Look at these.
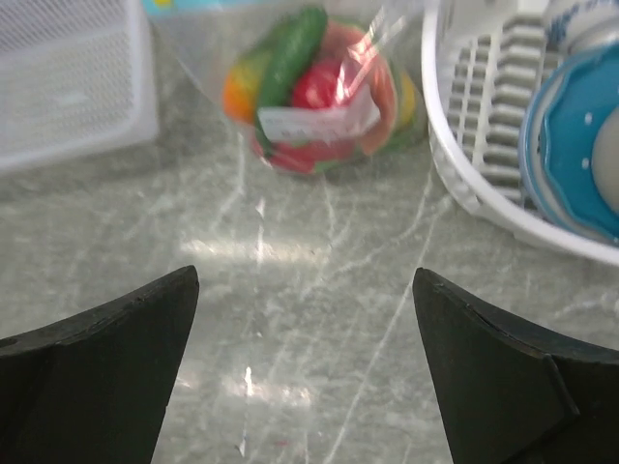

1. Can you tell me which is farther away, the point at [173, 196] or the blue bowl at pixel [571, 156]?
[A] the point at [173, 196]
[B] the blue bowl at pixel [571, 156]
A
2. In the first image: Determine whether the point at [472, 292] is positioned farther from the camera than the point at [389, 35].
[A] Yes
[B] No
A
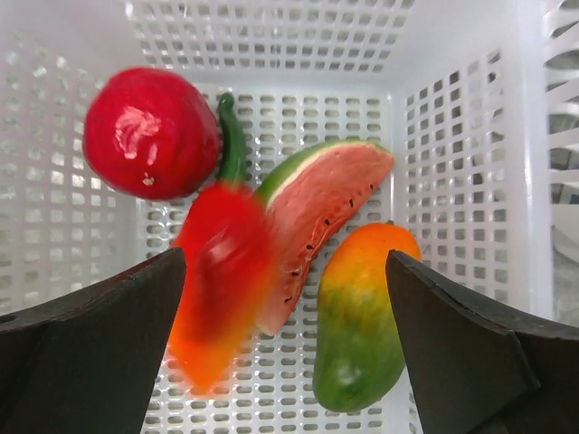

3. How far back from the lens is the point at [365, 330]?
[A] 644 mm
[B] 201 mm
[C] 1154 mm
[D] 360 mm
B
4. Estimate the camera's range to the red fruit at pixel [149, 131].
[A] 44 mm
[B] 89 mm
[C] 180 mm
C
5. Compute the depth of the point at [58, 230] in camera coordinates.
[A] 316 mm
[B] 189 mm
B
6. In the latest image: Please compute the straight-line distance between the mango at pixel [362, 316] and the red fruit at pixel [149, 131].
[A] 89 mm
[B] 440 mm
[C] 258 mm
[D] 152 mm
D
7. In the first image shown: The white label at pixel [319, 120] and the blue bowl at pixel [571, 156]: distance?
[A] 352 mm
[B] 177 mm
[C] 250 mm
C
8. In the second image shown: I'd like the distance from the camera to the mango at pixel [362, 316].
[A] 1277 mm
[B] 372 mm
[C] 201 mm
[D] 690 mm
C
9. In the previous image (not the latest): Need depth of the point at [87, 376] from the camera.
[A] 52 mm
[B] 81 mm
B
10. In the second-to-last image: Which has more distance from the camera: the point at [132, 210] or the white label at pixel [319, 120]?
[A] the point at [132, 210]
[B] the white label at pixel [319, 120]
A
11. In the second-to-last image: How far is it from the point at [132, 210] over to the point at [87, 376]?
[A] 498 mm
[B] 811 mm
A
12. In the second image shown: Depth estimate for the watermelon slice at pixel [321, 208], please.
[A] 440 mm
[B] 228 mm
B
